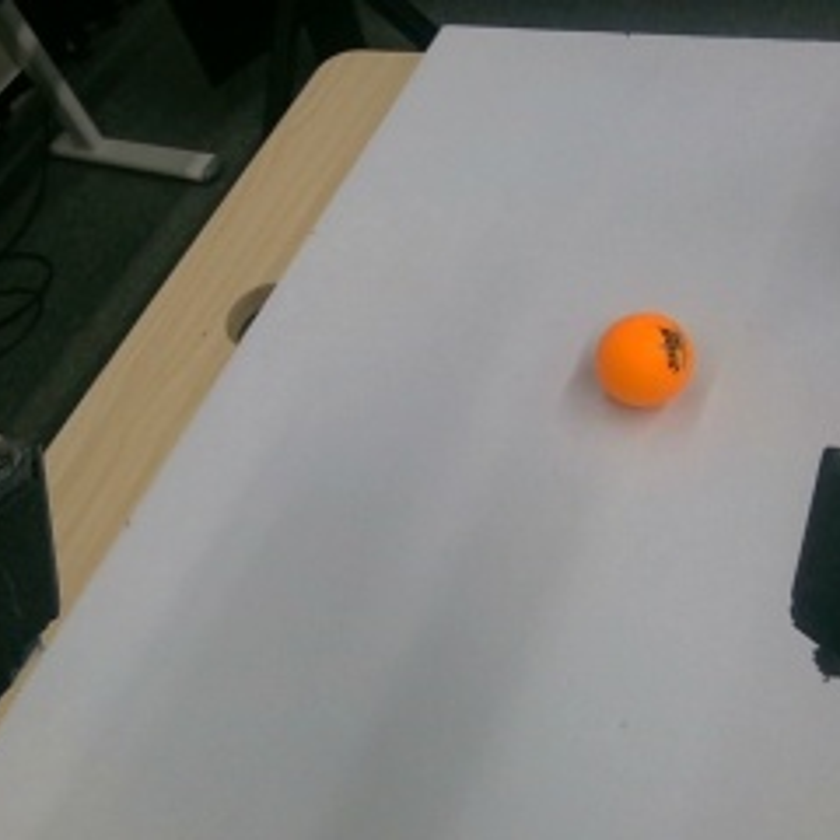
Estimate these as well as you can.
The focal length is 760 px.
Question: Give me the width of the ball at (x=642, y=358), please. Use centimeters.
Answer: around 3.9 centimeters

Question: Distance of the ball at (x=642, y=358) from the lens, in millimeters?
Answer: around 312 millimeters

